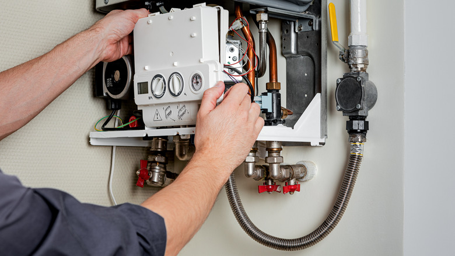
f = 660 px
- I'd like the distance from the camera to the white control panel. Give it in mm. Reply in plain English.
- Depth: 1026 mm.
- I'd like the distance from the camera to the electrical wire at (x=112, y=175). Give it in mm. Reply in plain English.
- Depth: 1254 mm.
- I'd like the distance from the camera to the braided metal hose at (x=317, y=231). Give it in mm. Reply in plain English.
- Depth: 1091 mm.
- I'd like the distance from the camera to the copper pipe at (x=249, y=49). Give it in mm. Reply in plain English.
- Depth: 1103 mm.
- I'd like the distance from the camera to point (x=45, y=145). Give it in mm. Reply in plain English.
- Depth: 1153 mm.
- I'd like the distance from the camera to the yellow and green wire at (x=117, y=127). Give it in mm. Reply in plain English.
- Depth: 1246 mm.
- Tell me the distance between the yellow and green wire at (x=117, y=127) and the black wire at (x=245, y=79). Give it in mm. Reply in plain English.
- Somewhere around 310 mm.
- Tell me the distance from the camera to the black wire at (x=245, y=79). Give it in mm. Reply in plain English.
- Looks like 1064 mm.
